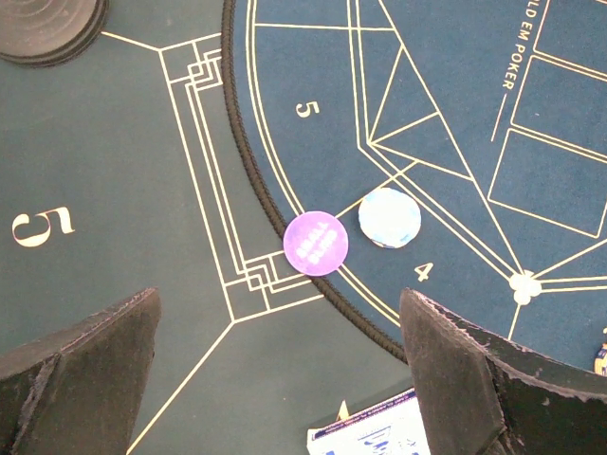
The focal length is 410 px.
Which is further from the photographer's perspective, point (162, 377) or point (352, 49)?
point (352, 49)

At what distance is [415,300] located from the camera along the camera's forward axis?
13.1 centimetres

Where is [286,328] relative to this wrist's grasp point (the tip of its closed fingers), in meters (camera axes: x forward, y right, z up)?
(0.151, -0.004, -0.049)

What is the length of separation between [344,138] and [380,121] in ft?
0.10

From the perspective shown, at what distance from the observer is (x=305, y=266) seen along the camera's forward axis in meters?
0.29

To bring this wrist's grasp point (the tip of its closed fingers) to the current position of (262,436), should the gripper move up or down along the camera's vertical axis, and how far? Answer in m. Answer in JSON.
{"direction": "down", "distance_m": 0.125}

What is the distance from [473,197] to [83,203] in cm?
29.4

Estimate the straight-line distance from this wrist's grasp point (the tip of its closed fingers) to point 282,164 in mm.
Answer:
175

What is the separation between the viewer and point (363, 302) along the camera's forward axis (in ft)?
0.98

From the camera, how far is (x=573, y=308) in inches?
11.86

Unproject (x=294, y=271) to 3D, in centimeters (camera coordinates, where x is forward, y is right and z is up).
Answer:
(30.3, -0.7, -3.3)

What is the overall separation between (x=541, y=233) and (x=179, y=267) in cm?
27.2

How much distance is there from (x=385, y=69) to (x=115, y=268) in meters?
0.26

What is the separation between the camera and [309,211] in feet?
0.98

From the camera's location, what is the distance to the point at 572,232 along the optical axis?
0.31 m

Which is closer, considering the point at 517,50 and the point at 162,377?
the point at 162,377

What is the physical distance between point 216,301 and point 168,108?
0.500ft

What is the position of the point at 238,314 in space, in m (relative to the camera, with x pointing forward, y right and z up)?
(0.299, -0.048, -0.064)

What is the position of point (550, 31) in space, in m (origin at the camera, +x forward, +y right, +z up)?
(0.322, 0.196, 0.155)

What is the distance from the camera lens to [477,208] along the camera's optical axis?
12.09 inches

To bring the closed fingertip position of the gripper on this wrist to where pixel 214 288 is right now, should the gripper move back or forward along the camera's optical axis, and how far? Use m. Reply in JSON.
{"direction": "forward", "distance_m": 0.153}

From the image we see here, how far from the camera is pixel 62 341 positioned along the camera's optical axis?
9.4 cm

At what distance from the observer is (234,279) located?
0.30 m

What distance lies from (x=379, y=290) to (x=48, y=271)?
0.25m
